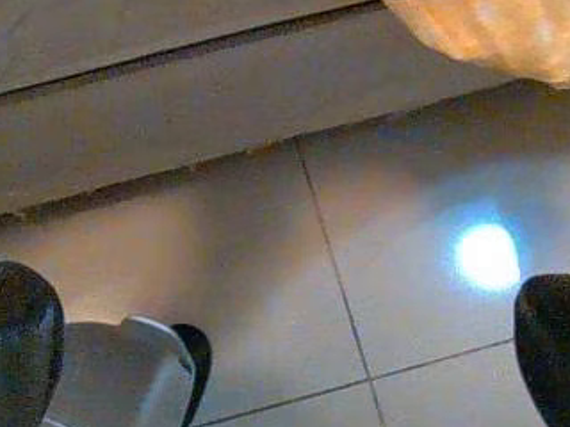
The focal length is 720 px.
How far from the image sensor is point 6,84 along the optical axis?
0.482 m

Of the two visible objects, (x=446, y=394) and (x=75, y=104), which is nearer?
(x=75, y=104)

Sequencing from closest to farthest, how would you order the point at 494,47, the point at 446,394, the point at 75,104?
the point at 494,47 → the point at 75,104 → the point at 446,394

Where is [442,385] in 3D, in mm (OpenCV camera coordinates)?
(150, 165, 698)

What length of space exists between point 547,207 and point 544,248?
0.139 feet

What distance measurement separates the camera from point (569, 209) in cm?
74.4

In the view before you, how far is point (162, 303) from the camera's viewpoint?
27.59 inches

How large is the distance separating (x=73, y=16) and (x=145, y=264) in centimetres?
32.6

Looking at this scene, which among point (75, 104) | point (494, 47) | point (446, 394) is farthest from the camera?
point (446, 394)

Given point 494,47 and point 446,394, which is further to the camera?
point 446,394

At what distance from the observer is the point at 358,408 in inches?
26.95

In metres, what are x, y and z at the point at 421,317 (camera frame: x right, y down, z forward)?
(0.132, 0.102, 0.713)

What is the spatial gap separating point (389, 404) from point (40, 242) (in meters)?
0.375

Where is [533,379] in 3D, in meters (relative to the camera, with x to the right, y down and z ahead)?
(0.034, 0.023, 0.101)

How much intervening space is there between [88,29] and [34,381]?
0.394 m

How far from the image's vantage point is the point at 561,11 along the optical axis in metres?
0.323

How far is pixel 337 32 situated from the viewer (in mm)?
546

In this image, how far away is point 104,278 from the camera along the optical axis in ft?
2.300

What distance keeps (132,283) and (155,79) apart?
0.247 metres

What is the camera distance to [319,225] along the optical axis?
72.8cm

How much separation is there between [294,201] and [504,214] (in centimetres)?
21.0

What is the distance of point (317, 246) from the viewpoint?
72.4cm
